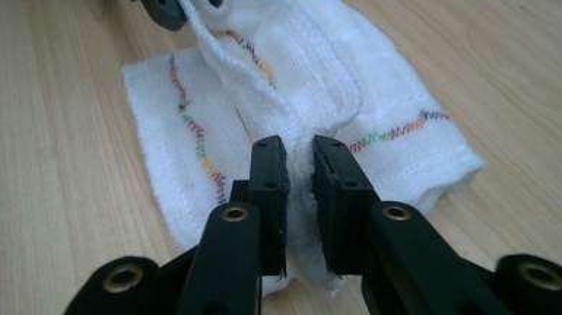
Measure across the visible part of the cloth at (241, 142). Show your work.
Real size ≈ 14.4 cm
Endpoints: (160, 210), (377, 30)
Apparent size = sqrt((377 - 160)^2 + (210 - 30)^2) = 282 px
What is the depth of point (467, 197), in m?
0.159
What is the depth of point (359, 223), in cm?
7.3
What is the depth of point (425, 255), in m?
0.055
